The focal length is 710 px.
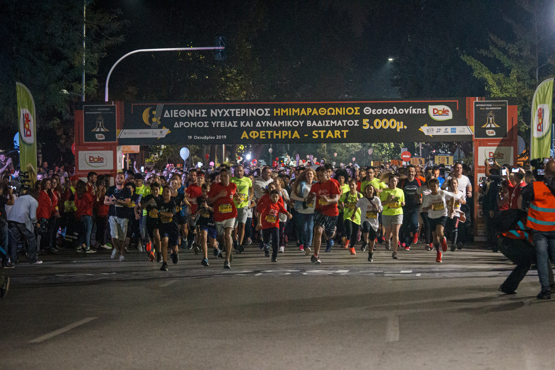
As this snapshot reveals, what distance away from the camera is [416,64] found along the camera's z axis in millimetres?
48812

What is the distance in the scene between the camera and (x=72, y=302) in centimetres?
937

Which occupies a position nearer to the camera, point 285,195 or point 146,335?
point 146,335

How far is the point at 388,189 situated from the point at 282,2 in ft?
162

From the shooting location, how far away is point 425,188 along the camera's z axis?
53.6 ft

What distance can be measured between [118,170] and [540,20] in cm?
2582

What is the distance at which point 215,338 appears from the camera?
273 inches

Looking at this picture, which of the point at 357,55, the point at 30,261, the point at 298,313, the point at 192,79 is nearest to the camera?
the point at 298,313

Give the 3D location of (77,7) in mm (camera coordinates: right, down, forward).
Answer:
(-8337, -7395, 29484)

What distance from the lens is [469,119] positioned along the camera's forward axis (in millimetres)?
19484

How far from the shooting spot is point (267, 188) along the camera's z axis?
15.6m

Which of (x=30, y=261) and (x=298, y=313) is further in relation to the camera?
(x=30, y=261)

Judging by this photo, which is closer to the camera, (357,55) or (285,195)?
(285,195)

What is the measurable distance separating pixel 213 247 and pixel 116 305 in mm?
5991

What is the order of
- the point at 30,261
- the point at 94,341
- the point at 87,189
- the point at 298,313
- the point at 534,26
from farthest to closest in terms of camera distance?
the point at 534,26, the point at 87,189, the point at 30,261, the point at 298,313, the point at 94,341

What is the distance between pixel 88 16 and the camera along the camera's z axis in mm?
32656

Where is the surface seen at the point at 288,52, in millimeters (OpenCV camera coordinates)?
(919, -11482, 61062)

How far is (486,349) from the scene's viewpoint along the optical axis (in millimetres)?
6355

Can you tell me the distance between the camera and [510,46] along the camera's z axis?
120 ft

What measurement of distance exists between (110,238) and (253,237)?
4085mm

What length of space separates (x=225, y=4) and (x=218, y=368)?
133ft

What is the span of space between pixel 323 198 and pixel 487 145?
7.17 meters

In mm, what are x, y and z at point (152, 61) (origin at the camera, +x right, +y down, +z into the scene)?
(-6980, -6896, 39438)
